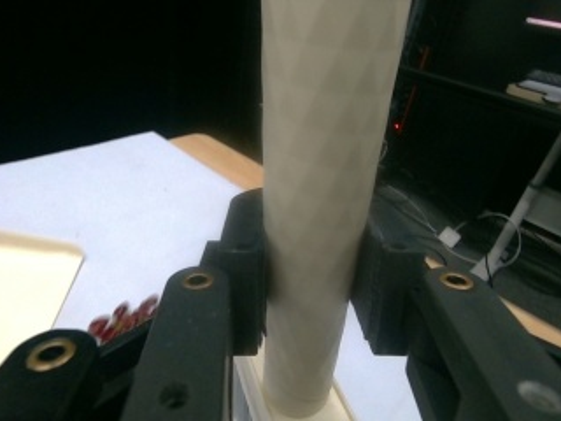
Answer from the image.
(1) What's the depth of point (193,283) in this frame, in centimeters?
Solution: 7
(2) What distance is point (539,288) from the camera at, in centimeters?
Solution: 150
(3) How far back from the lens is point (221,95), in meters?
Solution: 1.51
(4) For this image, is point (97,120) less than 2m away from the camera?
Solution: yes
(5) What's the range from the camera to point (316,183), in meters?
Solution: 0.07
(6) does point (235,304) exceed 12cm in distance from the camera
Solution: no
